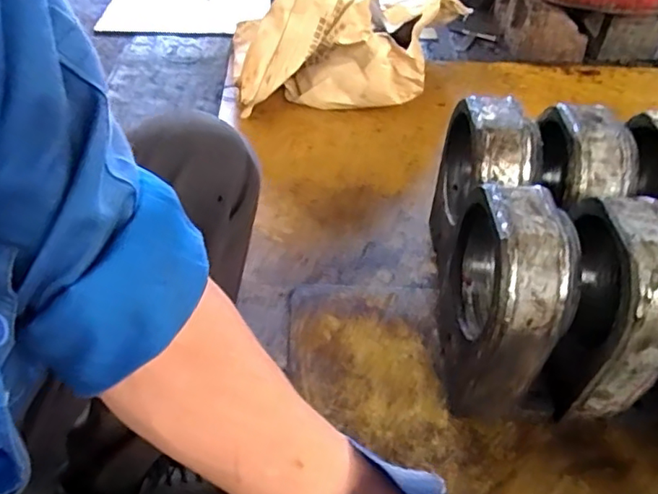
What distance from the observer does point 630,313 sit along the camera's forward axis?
68.4 cm

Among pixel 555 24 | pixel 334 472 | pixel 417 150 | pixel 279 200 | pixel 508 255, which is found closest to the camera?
pixel 334 472

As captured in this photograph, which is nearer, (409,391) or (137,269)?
(137,269)

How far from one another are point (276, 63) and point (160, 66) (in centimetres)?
41.5

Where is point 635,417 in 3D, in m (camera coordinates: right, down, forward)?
(0.460, 0.255, 0.860)

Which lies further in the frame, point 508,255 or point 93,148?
point 508,255

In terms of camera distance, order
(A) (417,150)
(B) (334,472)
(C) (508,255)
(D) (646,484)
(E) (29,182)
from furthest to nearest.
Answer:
(A) (417,150) → (D) (646,484) → (C) (508,255) → (B) (334,472) → (E) (29,182)

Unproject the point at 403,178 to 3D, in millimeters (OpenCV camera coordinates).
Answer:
(169, -155, 1302)

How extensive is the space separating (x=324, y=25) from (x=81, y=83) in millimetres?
1233

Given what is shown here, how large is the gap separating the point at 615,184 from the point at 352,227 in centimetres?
51.2

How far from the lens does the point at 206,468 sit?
1.140 feet

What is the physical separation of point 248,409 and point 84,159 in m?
0.168

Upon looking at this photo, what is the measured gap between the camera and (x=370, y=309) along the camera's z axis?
39.44 inches

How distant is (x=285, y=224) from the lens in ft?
3.845

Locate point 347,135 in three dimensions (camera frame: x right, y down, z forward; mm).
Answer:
(47, -281, 1448)

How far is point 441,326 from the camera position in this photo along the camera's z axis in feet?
3.072

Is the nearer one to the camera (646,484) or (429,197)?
(646,484)

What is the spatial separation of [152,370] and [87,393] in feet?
0.161

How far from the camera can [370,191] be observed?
1281 mm

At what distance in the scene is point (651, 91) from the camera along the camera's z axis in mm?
1722

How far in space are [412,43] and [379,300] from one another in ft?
2.589

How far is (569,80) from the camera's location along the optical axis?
5.585 ft

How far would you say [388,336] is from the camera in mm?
963
